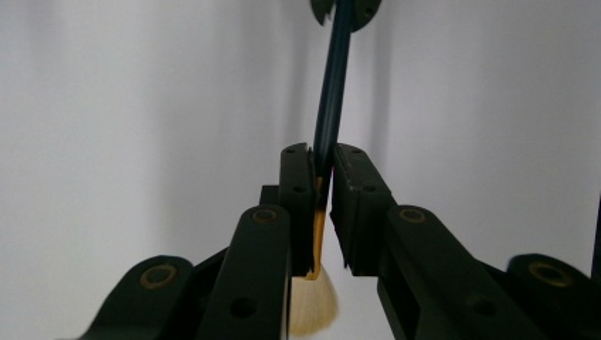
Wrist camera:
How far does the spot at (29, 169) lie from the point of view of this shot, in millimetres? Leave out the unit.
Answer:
182
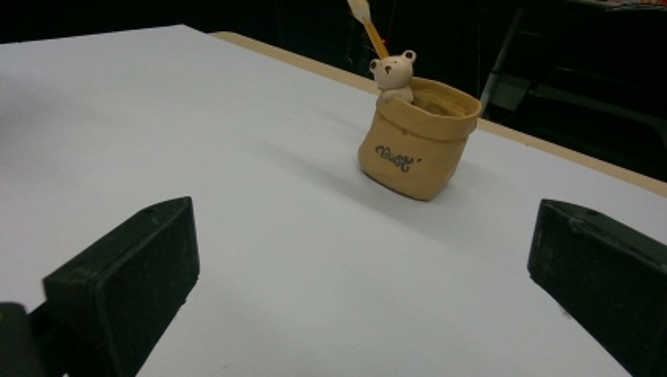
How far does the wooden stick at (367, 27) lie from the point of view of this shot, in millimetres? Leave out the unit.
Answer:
263
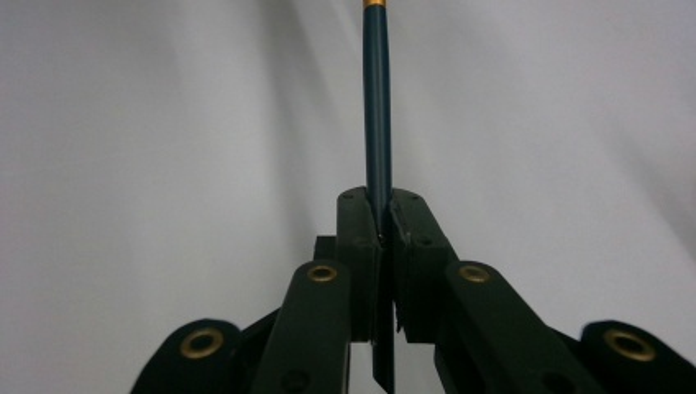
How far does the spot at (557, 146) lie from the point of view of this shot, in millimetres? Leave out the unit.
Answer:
179
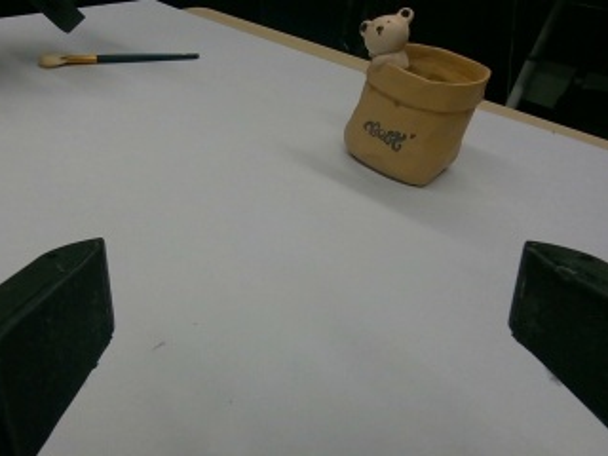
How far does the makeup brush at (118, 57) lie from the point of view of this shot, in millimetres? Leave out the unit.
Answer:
427
